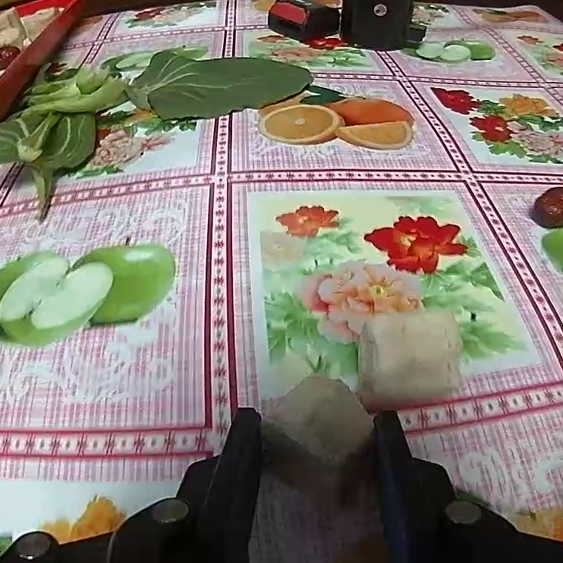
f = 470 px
If the pale cut chunk is to end up where the beige cube seen at column 315, row 423 is now, must it go right or left in the camera view?
A. right B. left
Answer: B.
From the camera's view, to catch the pale cut chunk before it topples sideways into the beige cube seen at column 315, row 423, put the support on its right or left side?
A. right B. left
Answer: B.
